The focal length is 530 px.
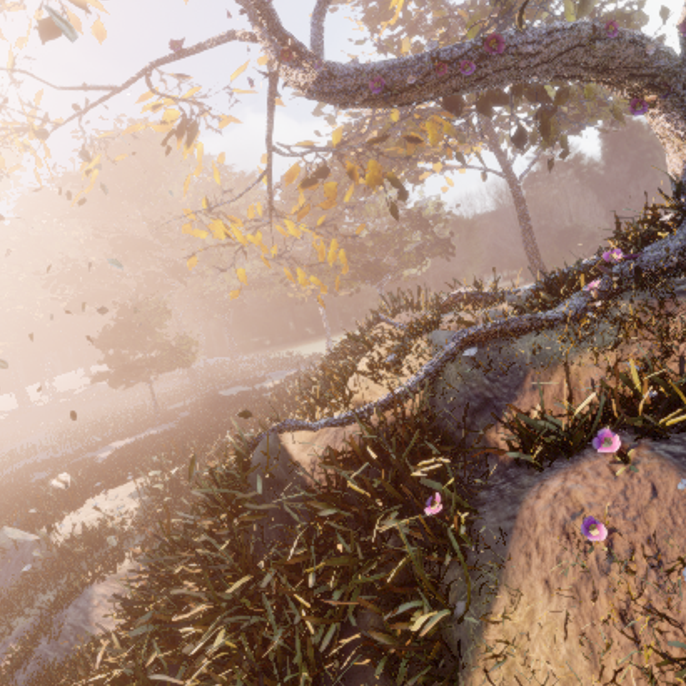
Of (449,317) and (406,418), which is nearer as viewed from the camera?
(406,418)

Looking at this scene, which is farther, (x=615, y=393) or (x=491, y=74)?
(x=491, y=74)

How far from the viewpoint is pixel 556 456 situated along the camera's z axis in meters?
7.27

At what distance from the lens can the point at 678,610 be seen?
5306 millimetres

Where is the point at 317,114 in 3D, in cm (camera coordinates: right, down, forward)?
(-150, -1425, 3188)

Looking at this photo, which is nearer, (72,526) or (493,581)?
(493,581)

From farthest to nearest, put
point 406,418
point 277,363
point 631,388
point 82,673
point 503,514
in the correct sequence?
1. point 277,363
2. point 82,673
3. point 406,418
4. point 631,388
5. point 503,514

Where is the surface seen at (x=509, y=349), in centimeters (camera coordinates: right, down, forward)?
(302, 8, 953)

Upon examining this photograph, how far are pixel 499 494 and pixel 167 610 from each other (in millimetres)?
6854

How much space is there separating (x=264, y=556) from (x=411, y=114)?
1498 centimetres

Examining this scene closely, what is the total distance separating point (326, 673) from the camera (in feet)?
25.7

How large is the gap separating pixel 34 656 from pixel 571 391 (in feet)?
45.5

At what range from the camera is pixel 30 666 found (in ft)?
44.4

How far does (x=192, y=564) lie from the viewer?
33.8ft

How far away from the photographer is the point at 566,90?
13.4 m

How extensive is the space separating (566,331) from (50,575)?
17.5 meters

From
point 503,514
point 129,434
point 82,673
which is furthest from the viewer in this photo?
point 129,434

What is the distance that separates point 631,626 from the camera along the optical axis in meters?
5.25

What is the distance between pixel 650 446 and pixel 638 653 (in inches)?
92.6

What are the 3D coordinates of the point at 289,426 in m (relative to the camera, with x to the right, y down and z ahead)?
(-0.91, 1.41, 9.66)

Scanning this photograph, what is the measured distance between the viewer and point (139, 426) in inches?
1574

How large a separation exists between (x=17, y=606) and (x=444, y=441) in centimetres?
1529

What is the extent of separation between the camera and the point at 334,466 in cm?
904
